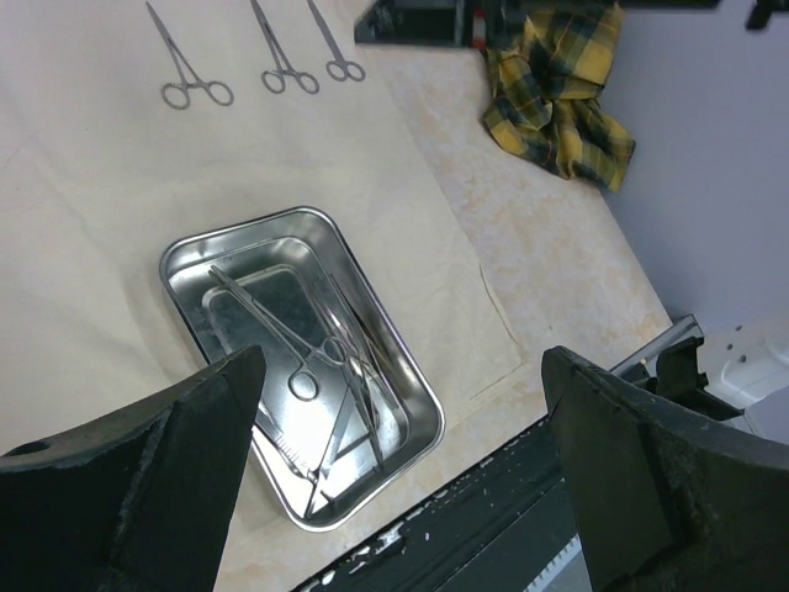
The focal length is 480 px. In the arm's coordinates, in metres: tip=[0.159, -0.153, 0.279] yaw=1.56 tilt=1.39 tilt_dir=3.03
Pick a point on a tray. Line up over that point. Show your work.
Tray: at (291, 259)
Spot straight below the gripper: (229, 470)
Offset right in the picture ≈ 0.023 m
Offset up in the picture ≈ 0.188 m
Picture right, in the arm's axes = (cos(yaw), sin(yaw)) = (cos(1.56), sin(1.56)) = (0.011, 1.000)
Picture up, in the arm's axes = (-sin(yaw), cos(yaw)) = (-1.000, 0.011)
Move = offset right × picture right + offset up × picture up = 0.023 × (0.011, 1.000) + 0.188 × (-1.000, 0.011) = (-0.188, 0.025) m
Goal = tip + move = (0.159, -0.153) + (-0.188, 0.025) = (-0.029, -0.128) m
Length of the move = √((-0.188)² + 0.025²) = 0.190 m
Lined up already (within 0.02 m)? 0.190 ≥ 0.02, so no
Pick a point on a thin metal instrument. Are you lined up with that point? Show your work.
Thin metal instrument: at (185, 85)
Spot straight below the gripper: (229, 470)
Offset right in the picture ≈ -0.105 m
Offset up in the picture ≈ 0.341 m
Picture right, in the arm's axes = (cos(yaw), sin(yaw)) = (cos(1.56), sin(1.56)) = (0.011, 1.000)
Picture up, in the arm's axes = (-sin(yaw), cos(yaw)) = (-1.000, 0.011)
Move = offset right × picture right + offset up × picture up = -0.105 × (0.011, 1.000) + 0.341 × (-1.000, 0.011) = (-0.342, -0.101) m
Goal = tip + move = (0.159, -0.153) + (-0.342, -0.101) = (-0.183, -0.254) m
Length of the move = √((-0.342)² + (-0.101)²) = 0.357 m
Lined up (within 0.02 m)? 0.357 ≥ 0.02, so no
